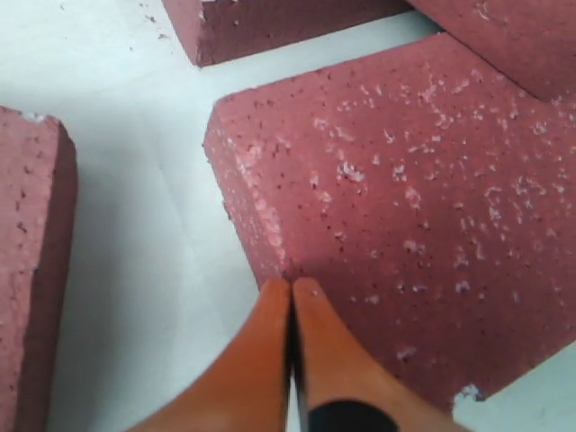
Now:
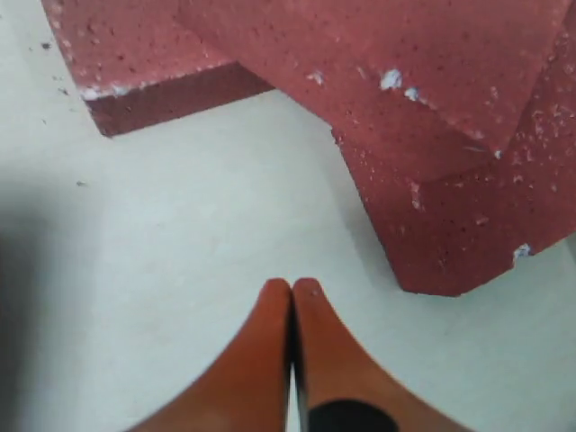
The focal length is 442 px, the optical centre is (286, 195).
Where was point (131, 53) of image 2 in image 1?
out of view
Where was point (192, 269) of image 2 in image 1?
hidden
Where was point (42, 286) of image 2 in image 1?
[135, 227]
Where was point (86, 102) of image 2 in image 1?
[202, 4]
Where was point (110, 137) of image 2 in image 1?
[200, 67]
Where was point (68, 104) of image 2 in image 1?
[157, 31]
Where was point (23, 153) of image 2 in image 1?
[110, 82]
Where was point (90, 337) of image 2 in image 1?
[187, 285]
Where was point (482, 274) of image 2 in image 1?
out of view
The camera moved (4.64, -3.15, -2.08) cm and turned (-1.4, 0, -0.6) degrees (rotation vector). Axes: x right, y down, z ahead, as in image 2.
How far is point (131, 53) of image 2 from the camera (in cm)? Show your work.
In image 1: out of view, so can't triangulate
Depth by eye ~ 16.7 cm
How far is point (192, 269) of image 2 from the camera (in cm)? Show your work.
In image 1: hidden, so can't triangulate
Depth by eye ~ 20.9 cm
